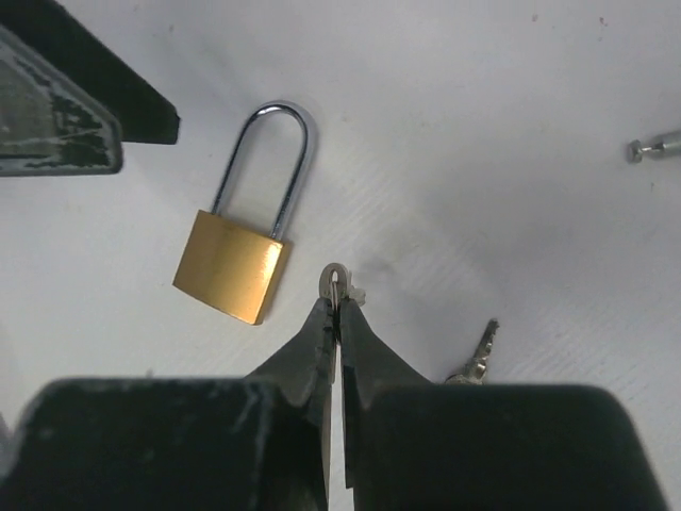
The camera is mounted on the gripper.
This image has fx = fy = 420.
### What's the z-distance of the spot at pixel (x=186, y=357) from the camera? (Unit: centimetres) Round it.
Looks like 24 cm.

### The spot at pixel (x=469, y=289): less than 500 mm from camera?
Yes.

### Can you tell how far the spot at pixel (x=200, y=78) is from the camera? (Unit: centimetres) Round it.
Estimated at 25 cm.

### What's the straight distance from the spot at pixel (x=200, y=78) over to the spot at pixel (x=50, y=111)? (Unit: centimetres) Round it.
Best guess: 18 cm.

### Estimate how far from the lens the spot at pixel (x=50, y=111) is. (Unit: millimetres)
I'd say 85 mm.

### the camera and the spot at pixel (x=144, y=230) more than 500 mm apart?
No.

